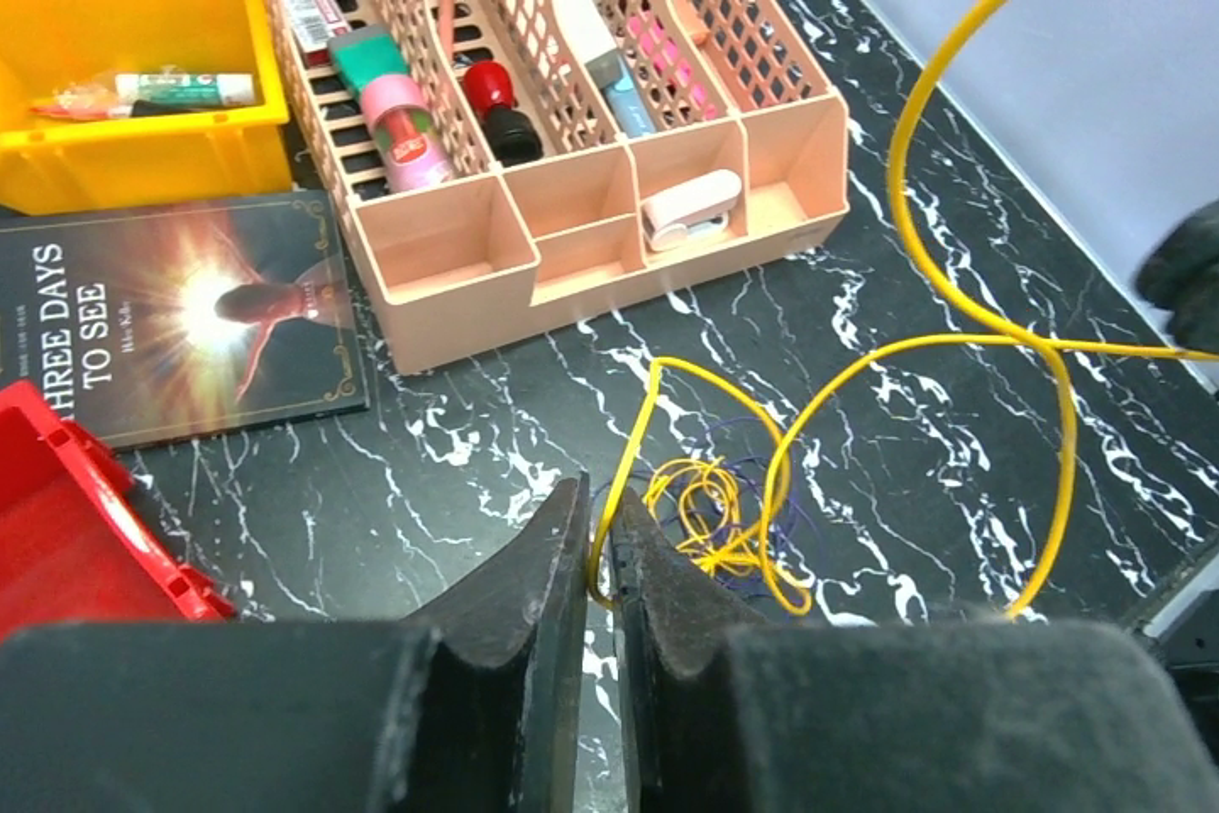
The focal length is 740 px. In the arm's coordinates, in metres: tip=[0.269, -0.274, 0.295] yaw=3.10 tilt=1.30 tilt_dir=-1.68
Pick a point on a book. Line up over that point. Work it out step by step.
Book: pixel (168, 314)
Where the gripper would land: (493, 648)
Offset right in the image ≈ -0.199 m
Offset up in the image ≈ 0.179 m
Image right, in the arm's axes = (cos(yaw), sin(yaw)) = (cos(3.10), sin(3.10)) = (-0.999, 0.042)
Image up, in the arm's axes = (-sin(yaw), cos(yaw)) = (-0.042, -0.999)
Move = offset right * image right + offset up * image up = -0.199 * (-0.999, 0.042) + 0.179 * (-0.042, -0.999) = (0.191, -0.187) m
Target = tip + move = (0.269, -0.274) + (0.191, -0.187) = (0.460, -0.461) m
Length of the move = sqrt(0.191^2 + (-0.187)^2) = 0.267 m
Already lined up (within 0.02 m)? 0.267 >= 0.02, so no
